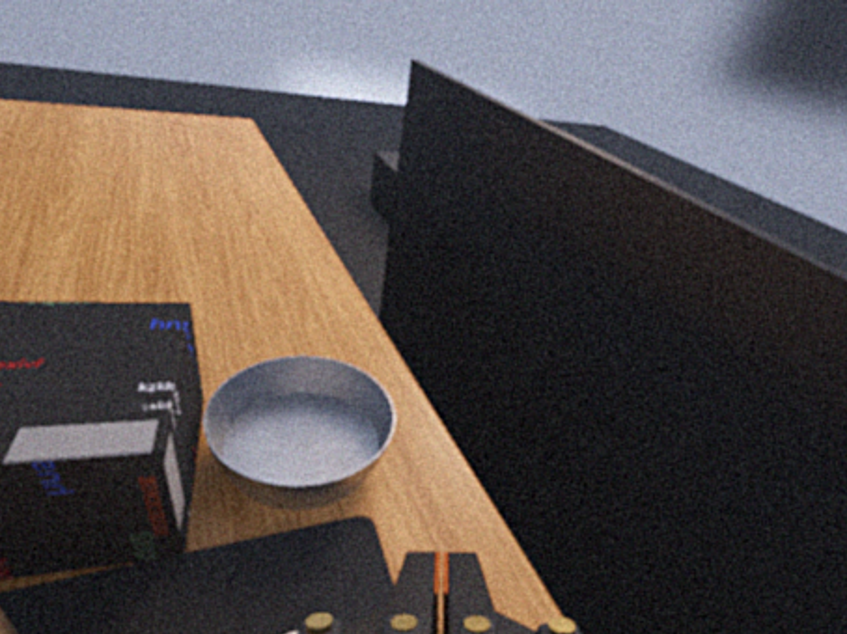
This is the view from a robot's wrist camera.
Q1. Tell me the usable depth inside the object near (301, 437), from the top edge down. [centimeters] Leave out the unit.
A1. 3.0

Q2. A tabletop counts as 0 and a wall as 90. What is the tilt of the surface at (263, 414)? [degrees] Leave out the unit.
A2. 0

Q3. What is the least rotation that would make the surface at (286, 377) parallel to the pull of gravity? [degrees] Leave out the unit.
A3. 15

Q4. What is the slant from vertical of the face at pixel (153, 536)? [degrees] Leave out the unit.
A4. 0

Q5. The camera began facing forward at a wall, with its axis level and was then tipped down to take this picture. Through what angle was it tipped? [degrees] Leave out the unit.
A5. 32

